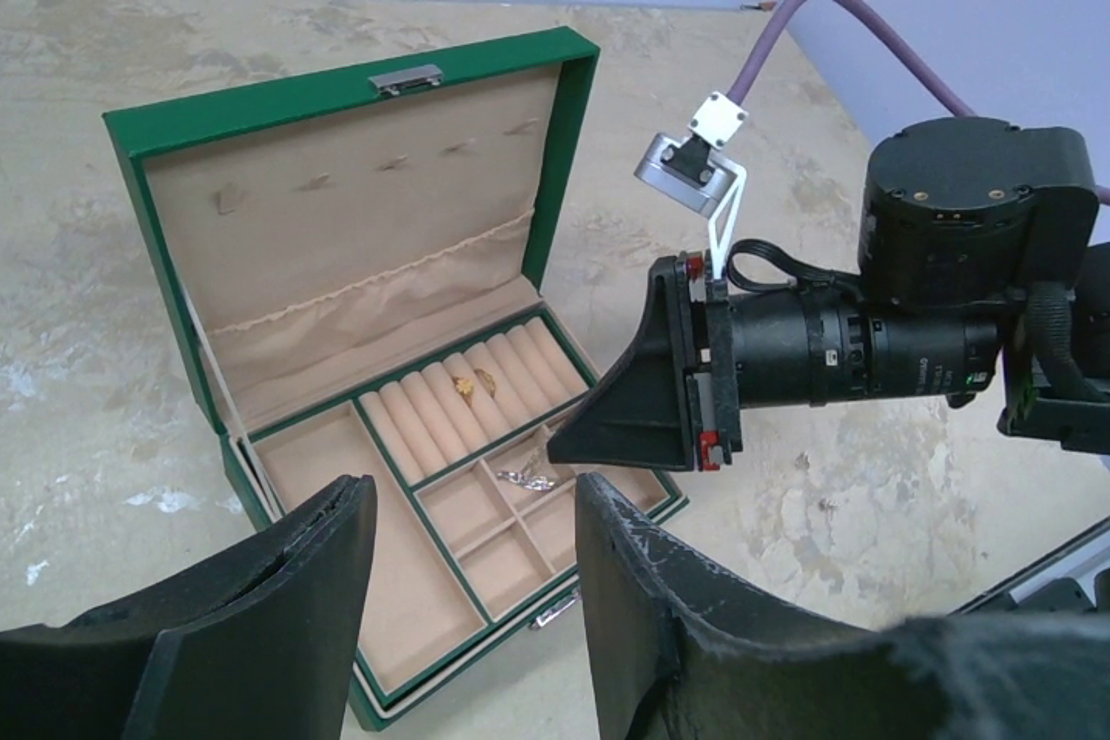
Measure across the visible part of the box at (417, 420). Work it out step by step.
Real size ~ 28.6 cm
Edges: (348, 69), (466, 666)
Apparent size = sqrt((466 - 348)**2 + (666 - 69)**2) = 609 px
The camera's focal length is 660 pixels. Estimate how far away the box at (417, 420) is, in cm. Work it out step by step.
Distance from the camera = focal length * real size / apparent size = 660 * 28.6 / 609 = 31.0 cm
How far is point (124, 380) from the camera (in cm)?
40.6
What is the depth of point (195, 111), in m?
0.248
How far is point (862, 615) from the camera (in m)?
0.493
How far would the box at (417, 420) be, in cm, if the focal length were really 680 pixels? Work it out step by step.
Distance from the camera = focal length * real size / apparent size = 680 * 28.6 / 609 = 31.9 cm
